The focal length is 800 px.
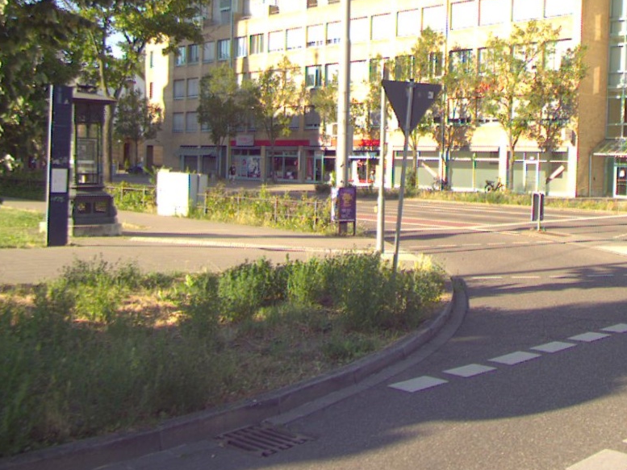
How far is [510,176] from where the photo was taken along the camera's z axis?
56.6 m

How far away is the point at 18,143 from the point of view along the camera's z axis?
8273 mm

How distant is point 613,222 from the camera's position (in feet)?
86.8

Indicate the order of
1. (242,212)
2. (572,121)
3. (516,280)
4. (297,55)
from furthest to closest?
1. (297,55)
2. (572,121)
3. (242,212)
4. (516,280)

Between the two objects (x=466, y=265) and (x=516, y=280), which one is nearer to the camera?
(x=516, y=280)

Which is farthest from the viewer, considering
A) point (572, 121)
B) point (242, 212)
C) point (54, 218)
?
point (572, 121)

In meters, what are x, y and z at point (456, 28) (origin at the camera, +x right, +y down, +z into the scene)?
(10.78, -14.96, 59.16)

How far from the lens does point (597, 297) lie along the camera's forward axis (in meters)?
10.8

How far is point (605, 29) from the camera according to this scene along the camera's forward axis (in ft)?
176

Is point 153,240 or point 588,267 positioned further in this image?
point 153,240

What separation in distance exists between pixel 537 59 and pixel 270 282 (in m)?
43.3

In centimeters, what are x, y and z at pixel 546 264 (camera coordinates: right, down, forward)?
(448, 52, 1527)

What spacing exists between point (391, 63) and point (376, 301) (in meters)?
52.4

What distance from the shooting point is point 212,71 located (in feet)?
247

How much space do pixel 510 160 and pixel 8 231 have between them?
4533 cm

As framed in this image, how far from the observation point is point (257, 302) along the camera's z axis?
8620mm

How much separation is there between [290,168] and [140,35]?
45476 millimetres

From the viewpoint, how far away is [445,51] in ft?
197

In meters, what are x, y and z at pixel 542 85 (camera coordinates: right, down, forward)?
(15.12, -9.47, 51.84)

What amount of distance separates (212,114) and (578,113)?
1382 inches

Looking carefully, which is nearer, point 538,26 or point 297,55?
point 538,26

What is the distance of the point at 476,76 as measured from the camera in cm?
5184

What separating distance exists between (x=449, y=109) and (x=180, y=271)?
5107 centimetres
